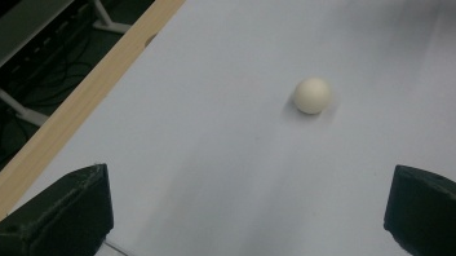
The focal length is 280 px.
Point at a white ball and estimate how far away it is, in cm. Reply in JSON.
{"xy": [311, 93], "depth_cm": 30.1}
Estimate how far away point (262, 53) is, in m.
0.407
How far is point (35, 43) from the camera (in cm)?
189.0
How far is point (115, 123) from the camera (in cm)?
40.0
